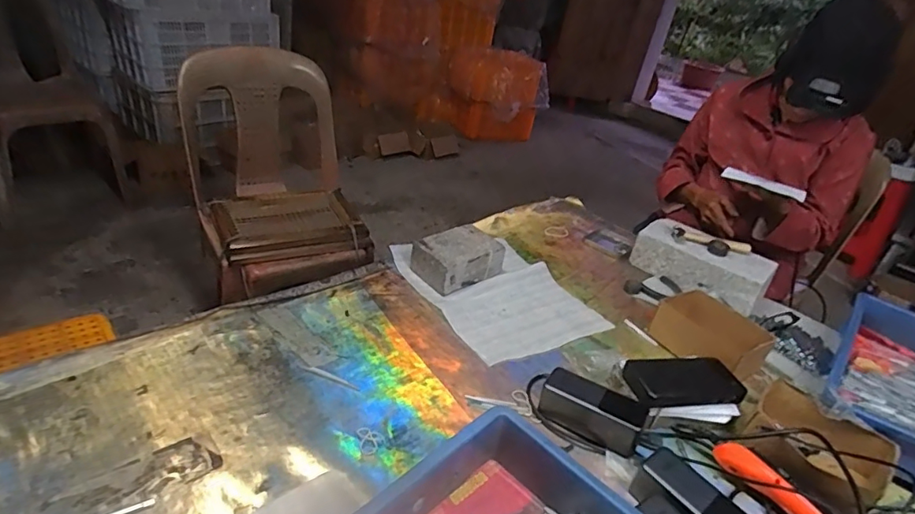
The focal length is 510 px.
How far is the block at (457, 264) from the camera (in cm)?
93.5
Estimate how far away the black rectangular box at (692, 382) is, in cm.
70.6
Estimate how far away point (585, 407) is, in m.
0.648
